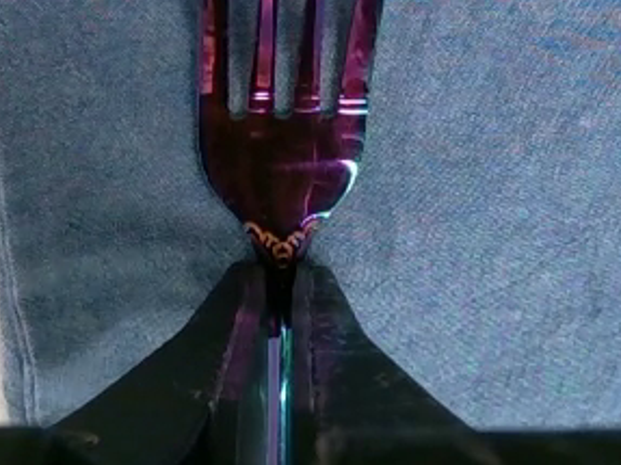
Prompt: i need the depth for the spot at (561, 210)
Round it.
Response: about 15 cm

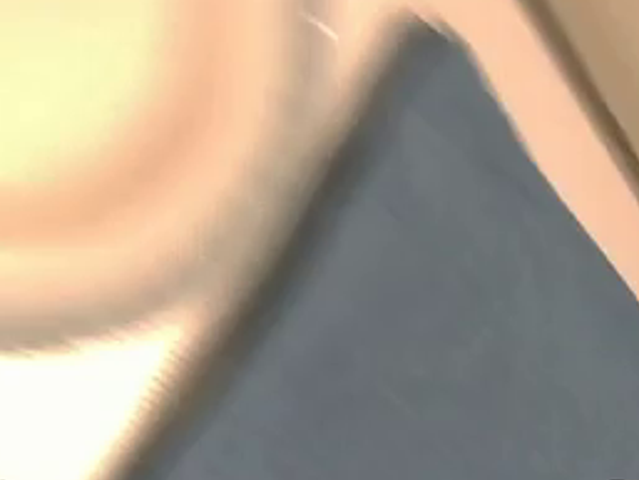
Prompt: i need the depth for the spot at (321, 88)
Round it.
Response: about 38 cm

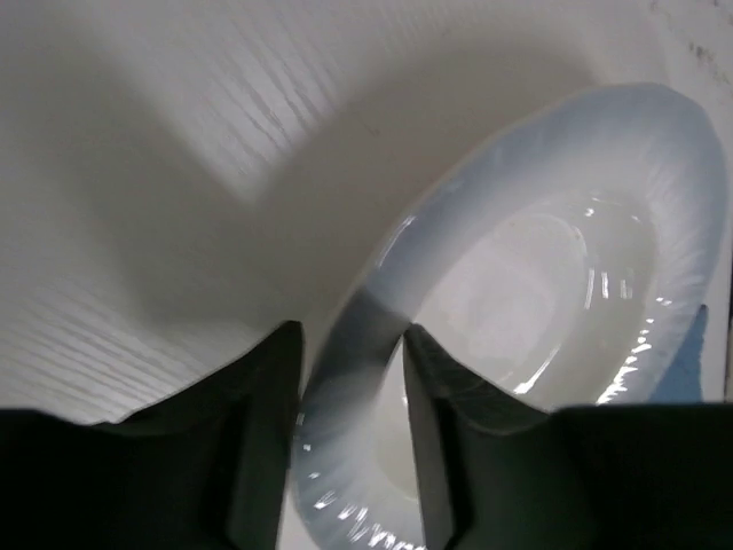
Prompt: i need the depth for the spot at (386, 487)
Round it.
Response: about 18 cm

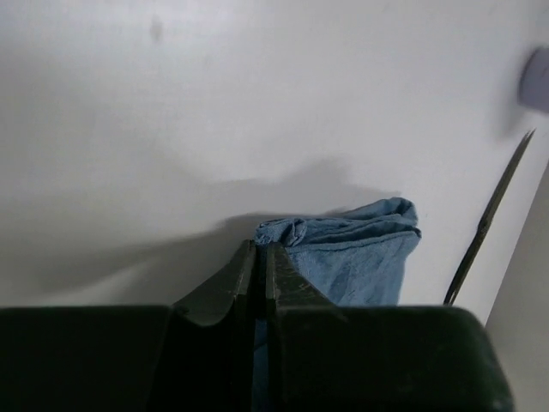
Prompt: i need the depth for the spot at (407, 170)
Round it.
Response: about 24 cm

